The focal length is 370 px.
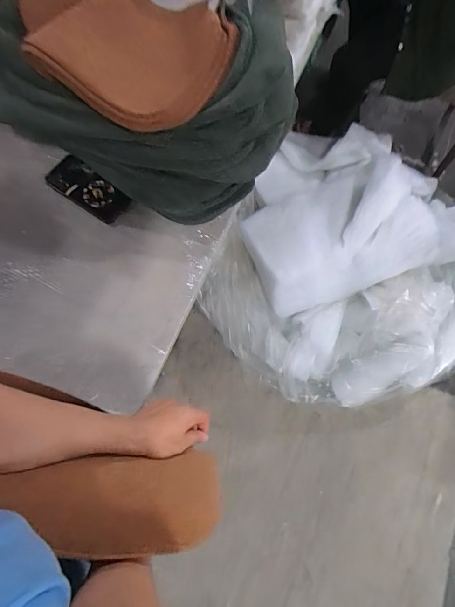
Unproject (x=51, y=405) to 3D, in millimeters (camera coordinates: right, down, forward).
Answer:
(-224, 131, 474)

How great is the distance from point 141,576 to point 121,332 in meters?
0.362

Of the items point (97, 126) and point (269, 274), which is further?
point (269, 274)

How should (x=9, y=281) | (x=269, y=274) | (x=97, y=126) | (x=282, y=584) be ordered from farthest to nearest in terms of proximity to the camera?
1. (x=282, y=584)
2. (x=269, y=274)
3. (x=9, y=281)
4. (x=97, y=126)

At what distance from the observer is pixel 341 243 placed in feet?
3.615

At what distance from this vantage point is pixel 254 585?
3.883ft

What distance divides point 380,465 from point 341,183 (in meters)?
0.976

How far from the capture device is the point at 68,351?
0.640 metres

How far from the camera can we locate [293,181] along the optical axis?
1393 mm

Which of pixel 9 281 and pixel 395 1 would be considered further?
pixel 395 1

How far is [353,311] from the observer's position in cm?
117.5

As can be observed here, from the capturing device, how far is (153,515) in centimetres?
43.2

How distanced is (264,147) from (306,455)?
107.8 centimetres

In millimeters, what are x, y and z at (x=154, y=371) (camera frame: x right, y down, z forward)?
(-126, 117, 637)

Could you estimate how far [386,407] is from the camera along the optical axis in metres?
1.343

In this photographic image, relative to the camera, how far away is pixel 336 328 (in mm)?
1191

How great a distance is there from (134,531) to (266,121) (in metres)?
0.581

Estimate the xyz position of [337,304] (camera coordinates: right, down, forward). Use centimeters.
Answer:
(34.7, 0.2, 117.4)

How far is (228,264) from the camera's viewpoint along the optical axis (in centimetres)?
117.7

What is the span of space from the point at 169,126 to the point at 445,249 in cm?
104.8

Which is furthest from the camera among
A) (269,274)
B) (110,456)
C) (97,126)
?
(269,274)

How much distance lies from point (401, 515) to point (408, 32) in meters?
1.546

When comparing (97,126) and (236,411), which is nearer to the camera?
(97,126)
